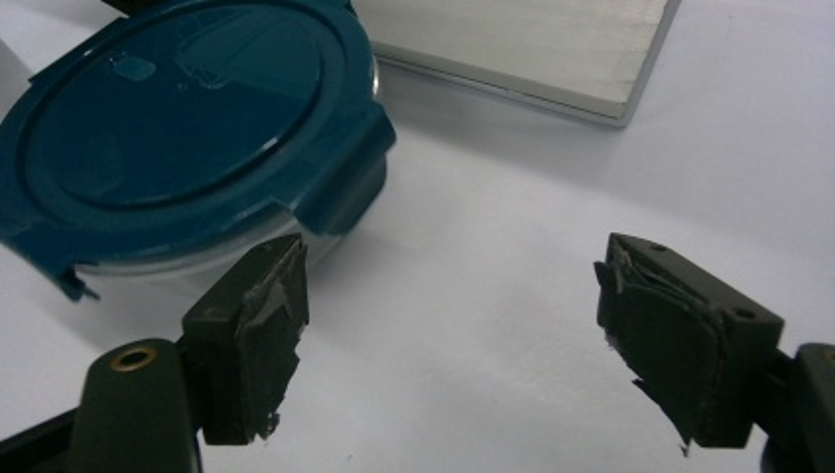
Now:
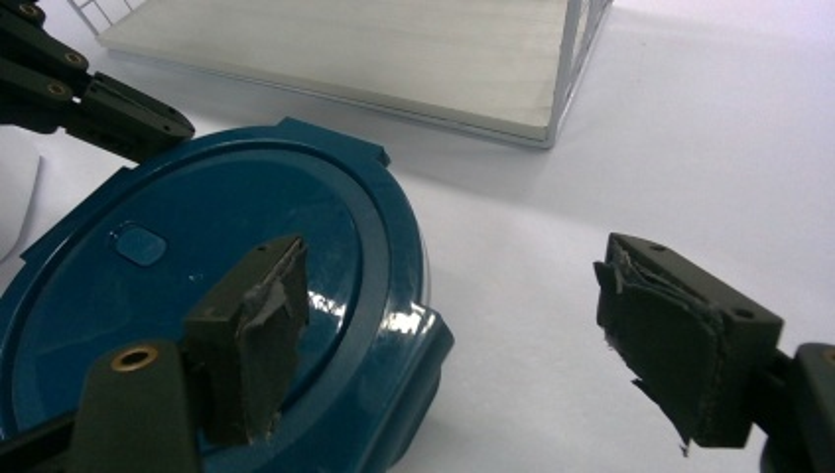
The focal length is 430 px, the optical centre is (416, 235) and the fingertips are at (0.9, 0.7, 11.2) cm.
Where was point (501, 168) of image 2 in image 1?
[571, 148]
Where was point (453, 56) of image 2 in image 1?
[517, 18]
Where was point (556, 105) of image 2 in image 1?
[635, 81]
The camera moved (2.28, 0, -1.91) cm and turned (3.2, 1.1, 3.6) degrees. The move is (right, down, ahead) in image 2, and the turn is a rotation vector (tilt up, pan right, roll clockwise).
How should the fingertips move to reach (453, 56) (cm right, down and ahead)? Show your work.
In image 1: (517, 18)
Lens distortion: small
Without the rotation = (517, 18) rotated by (-3.2, -1.1, -3.6) degrees = (493, 43)
Disparity in x = 493 - 453 = 40 px
Pixels from centre = 493 - 416 = 77 px
Depth = (focal length × move right - pixels from centre × move ahead) / disparity = (430 × 2.28 - 77 × (-1.91)) / 40 = (980.4 - (-147.07)) / 40 = 1127.47 / 40 = 28.2 cm
Right of the camera ≈ 2.5 cm
Down from the camera ≈ -11.9 cm
Offset = (right, down, depth) - fingertips = (2.5, -11.9, 28.2) - (0.9, 0.7, 11.2) = (1.6, -12.6, 17.0) cm
Between the fingers? no
